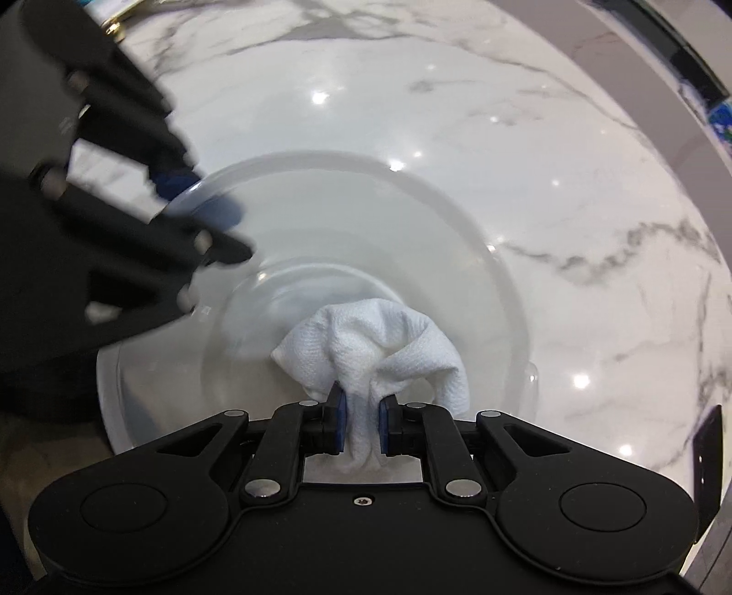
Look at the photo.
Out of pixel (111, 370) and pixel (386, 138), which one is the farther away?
pixel (386, 138)
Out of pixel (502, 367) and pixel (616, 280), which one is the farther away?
pixel (616, 280)
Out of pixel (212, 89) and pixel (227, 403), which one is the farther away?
pixel (212, 89)
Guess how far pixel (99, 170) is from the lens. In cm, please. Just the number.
19.8
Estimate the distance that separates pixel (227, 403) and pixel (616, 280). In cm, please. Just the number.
31.2
